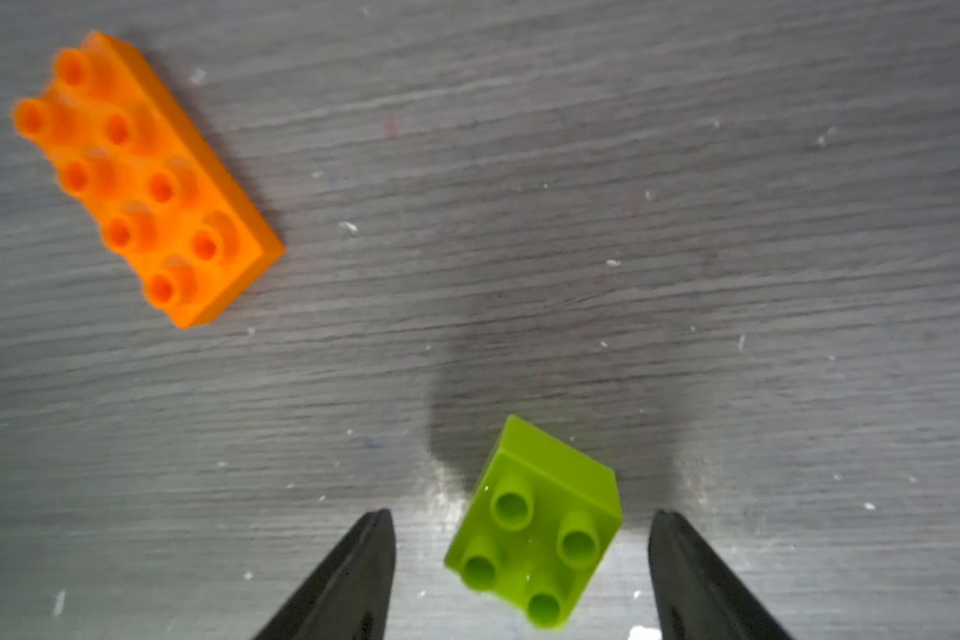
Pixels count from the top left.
What distance is the green brick at column 541, row 522 from the robot's fingertips? Roughly is fine. Reply in plain English. approx 6 millimetres
am i left of the orange oblong base brick at column 106, row 122 No.
What is the forward (approach-axis) distance from the jaw tips to the orange oblong base brick at column 106, row 122? Roughly is fine. Reply in plain English. Around 40 millimetres to go.
Wrist camera view: which way, up or down, to aim the gripper at the orange oblong base brick at column 106, row 122? Reply in plain English. Go up to aim at the orange oblong base brick at column 106, row 122.
